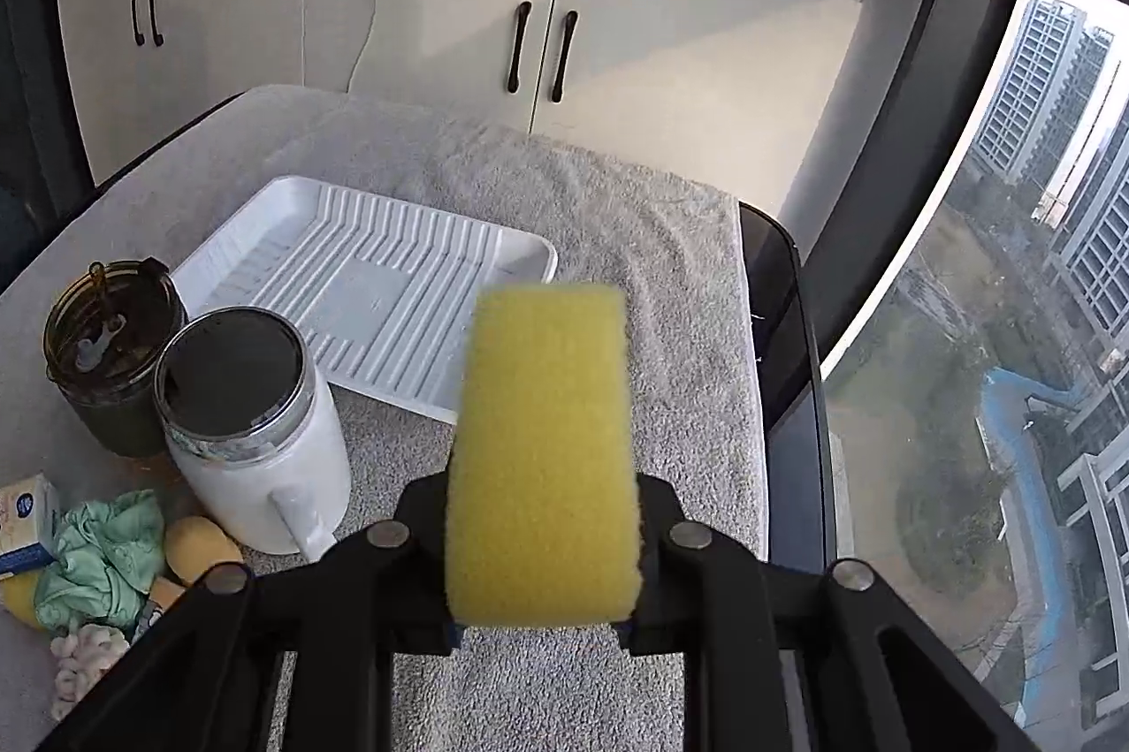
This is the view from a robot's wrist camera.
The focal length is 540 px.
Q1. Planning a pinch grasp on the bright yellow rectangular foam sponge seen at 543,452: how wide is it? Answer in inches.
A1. 1.0in

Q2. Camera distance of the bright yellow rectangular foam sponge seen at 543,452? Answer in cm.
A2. 7.2cm

